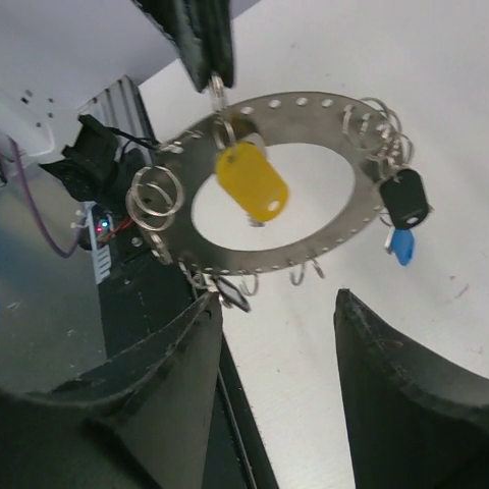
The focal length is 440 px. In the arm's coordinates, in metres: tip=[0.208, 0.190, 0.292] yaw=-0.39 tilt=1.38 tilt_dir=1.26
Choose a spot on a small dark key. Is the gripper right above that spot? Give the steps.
Small dark key: at (402, 191)
Spot straight below the gripper: (408, 409)
Error right in the picture ≈ 0.041 m
Error up in the picture ≈ 0.070 m
Picture right, in the arm's axes = (cos(yaw), sin(yaw)) = (cos(-0.39), sin(-0.39)) = (0.925, -0.380)
Picture up, in the arm's axes = (-sin(yaw), cos(yaw)) = (0.380, 0.925)
Move = error right · picture right + error up · picture up = 0.041 · (0.925, -0.380) + 0.070 · (0.380, 0.925) = (0.065, 0.049) m
Target = tip + move = (0.208, 0.190) + (0.065, 0.049) = (0.273, 0.239) m
Length of the move = √(0.065² + 0.049²) = 0.081 m
Lined up (within 0.02 m)? 0.081 ≥ 0.02, so no
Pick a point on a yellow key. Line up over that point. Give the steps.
Yellow key: at (253, 182)
Spot straight below the gripper: (408, 409)
Error right in the picture ≈ -0.015 m
Error up in the picture ≈ 0.059 m
Picture right, in the arm's axes = (cos(yaw), sin(yaw)) = (cos(-0.39), sin(-0.39)) = (0.925, -0.380)
Picture up, in the arm's axes = (-sin(yaw), cos(yaw)) = (0.380, 0.925)
Move = error right · picture right + error up · picture up = -0.015 · (0.925, -0.380) + 0.059 · (0.380, 0.925) = (0.009, 0.060) m
Target = tip + move = (0.208, 0.190) + (0.009, 0.060) = (0.217, 0.250) m
Length of the move = √(0.009² + 0.060²) = 0.061 m
Lined up before moving (within 0.02 m)? 0.061 ≥ 0.02, so no
